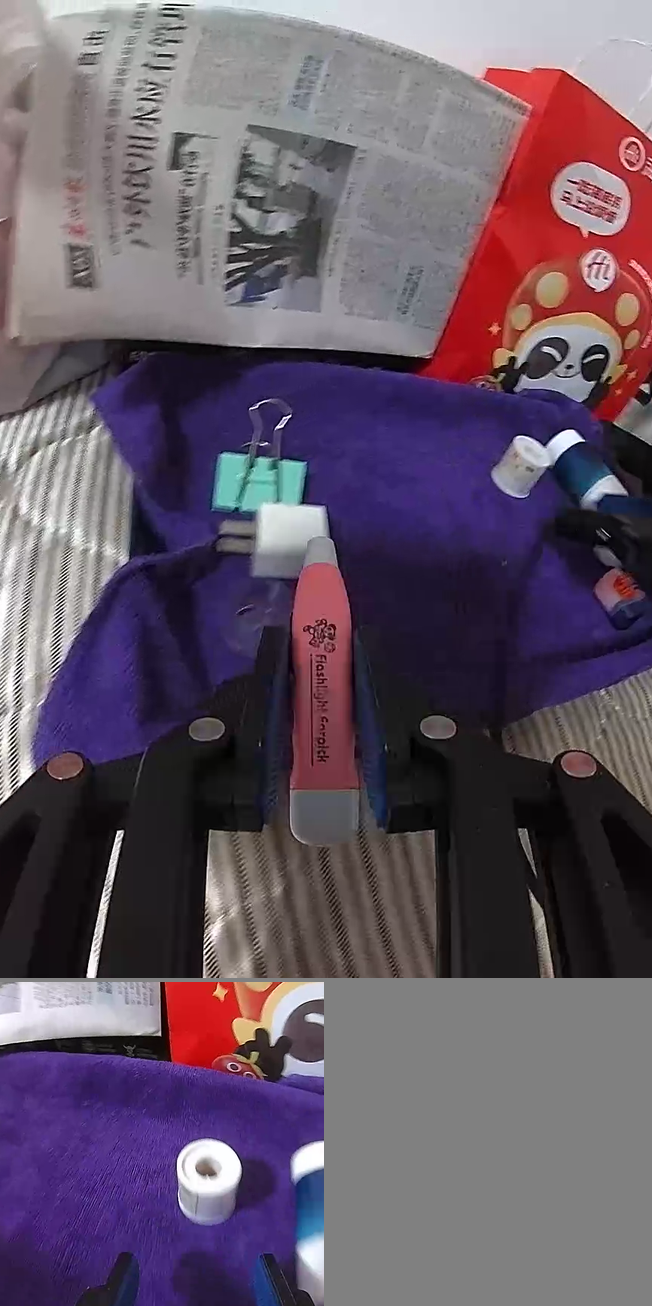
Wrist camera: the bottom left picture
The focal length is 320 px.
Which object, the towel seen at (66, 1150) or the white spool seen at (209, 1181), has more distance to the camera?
the towel
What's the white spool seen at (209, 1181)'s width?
2.7 centimeters
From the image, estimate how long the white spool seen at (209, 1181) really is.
4.2 centimeters
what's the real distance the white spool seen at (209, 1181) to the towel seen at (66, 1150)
9.6 centimeters
